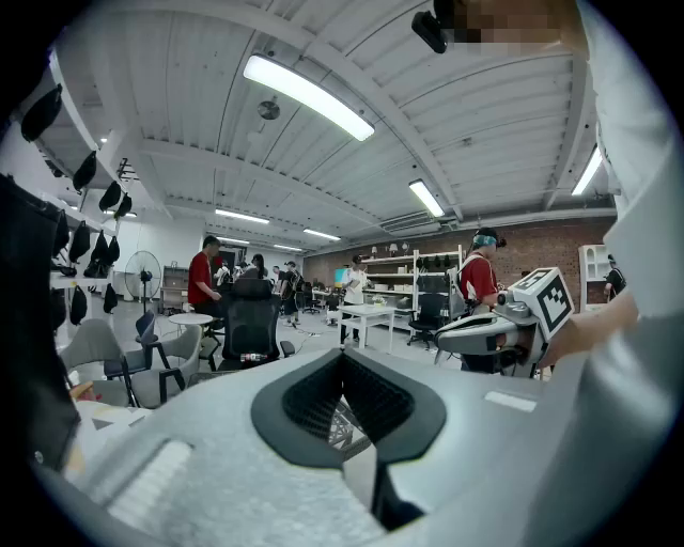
Taking the surface at (381,167) as the reference, the surface at (199,228) is farther away by 162 centimetres.
The depth at the surface at (393,202) is 322 centimetres.
The distance between the camera and the surface at (436,264) comes out to 318 centimetres.
